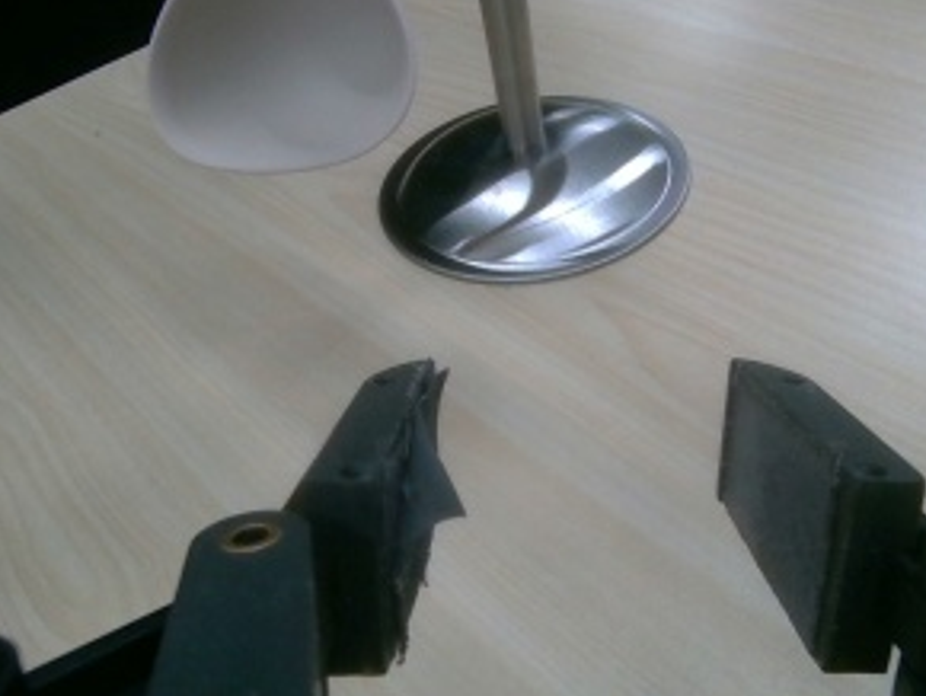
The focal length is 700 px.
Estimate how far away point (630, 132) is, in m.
0.336
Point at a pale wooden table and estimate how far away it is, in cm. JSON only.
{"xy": [81, 384], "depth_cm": 28.0}
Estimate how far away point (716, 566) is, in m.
0.199
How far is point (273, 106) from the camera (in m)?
0.214
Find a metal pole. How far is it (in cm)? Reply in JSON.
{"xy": [512, 65], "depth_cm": 28.5}
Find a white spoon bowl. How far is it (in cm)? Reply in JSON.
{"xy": [285, 71], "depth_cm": 21.2}
